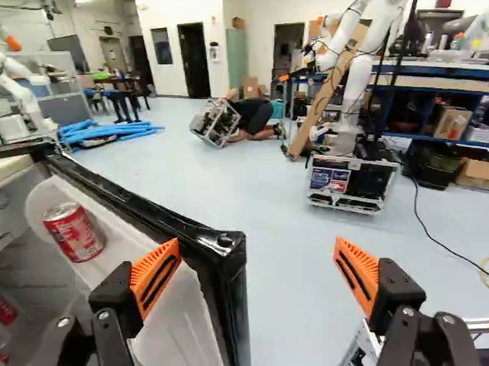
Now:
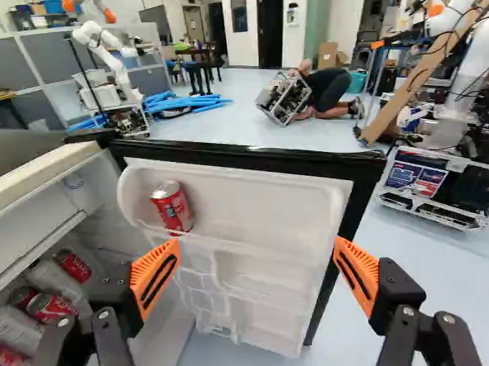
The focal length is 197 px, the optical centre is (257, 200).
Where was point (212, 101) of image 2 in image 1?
[141, 128]
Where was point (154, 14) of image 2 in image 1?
[66, 43]
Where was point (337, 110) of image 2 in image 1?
[265, 132]
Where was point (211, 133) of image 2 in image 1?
[144, 159]
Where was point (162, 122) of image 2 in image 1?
[83, 152]
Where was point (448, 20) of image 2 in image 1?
[330, 59]
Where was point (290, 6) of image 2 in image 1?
[211, 44]
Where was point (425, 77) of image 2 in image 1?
[325, 103]
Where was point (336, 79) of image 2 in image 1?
[261, 107]
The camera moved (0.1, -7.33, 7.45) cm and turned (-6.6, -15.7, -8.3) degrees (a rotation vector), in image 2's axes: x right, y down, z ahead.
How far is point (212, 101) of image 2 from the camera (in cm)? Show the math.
In image 1: (141, 128)
Lens distortion: small
Corrected for the turn = (141, 128) rotated by (6.6, 15.7, 8.3) degrees = (213, 99)
Disparity in y = 99 − 101 = -2 px, too small to triangulate
Depth by eye ≈ 330.6 cm
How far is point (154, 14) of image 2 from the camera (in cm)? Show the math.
In image 1: (66, 43)
Lens distortion: too large to triangulate
Depth by eye ≈ 549.5 cm
